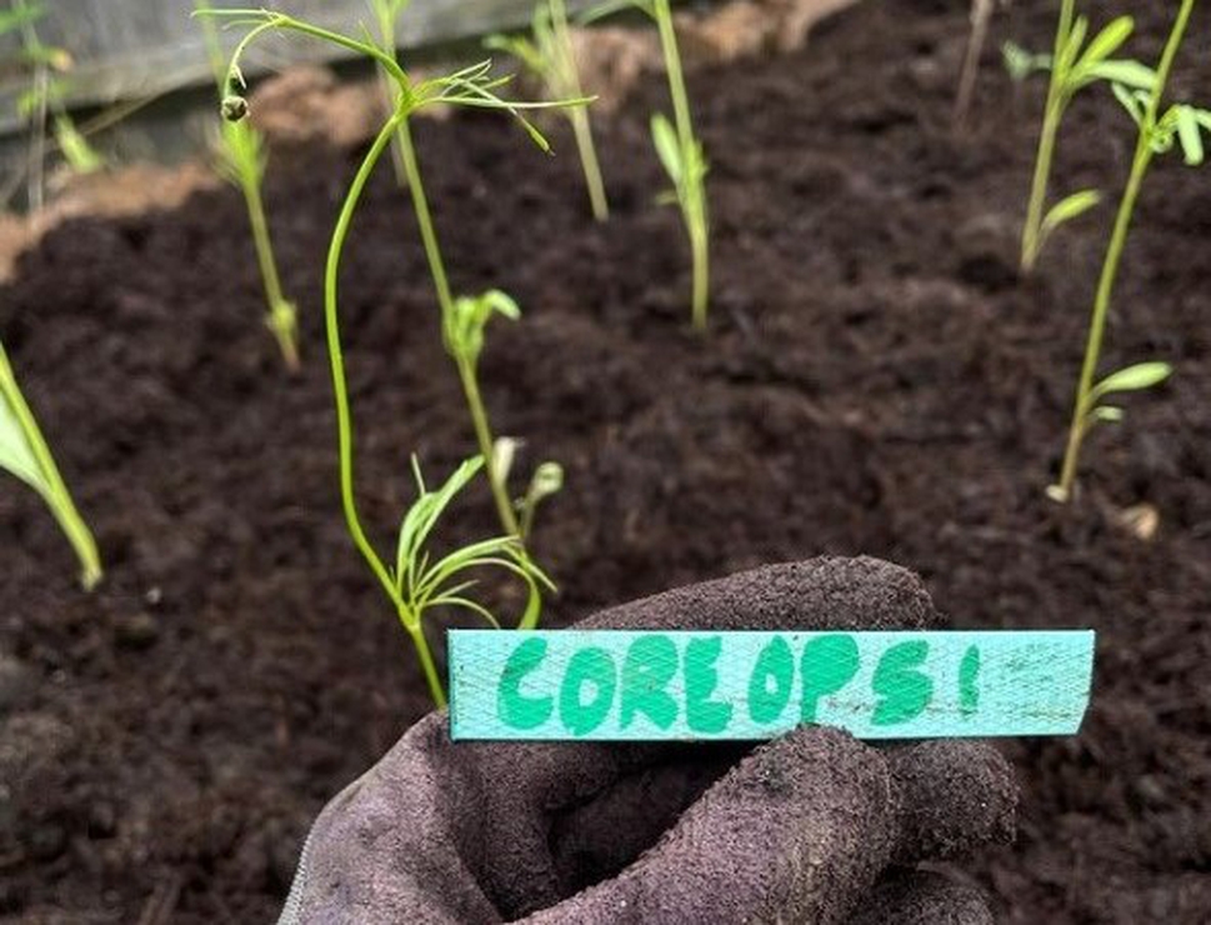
From the lens, the thin green stem located at [344, 406] is about 33.8 cm away.
From the lens, point [900, 600] is about 33.2 cm away.
From the lens, the leaf located at [428, 515] is about 37.2 cm away.
